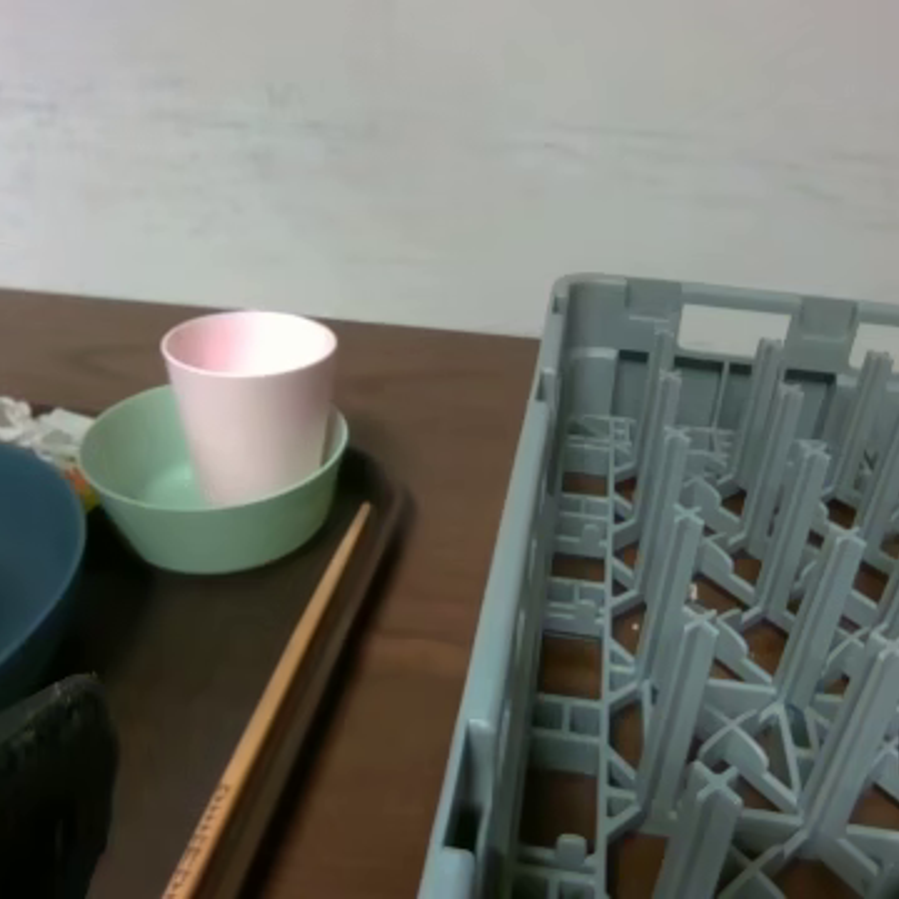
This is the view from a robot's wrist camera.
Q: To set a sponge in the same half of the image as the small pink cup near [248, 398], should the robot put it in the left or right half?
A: Left
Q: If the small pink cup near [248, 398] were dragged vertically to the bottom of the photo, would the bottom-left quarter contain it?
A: Yes
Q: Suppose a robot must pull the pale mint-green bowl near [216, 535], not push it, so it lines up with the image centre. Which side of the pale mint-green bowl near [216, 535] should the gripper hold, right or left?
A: Right
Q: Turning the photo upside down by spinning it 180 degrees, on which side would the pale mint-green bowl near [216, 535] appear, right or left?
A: Right
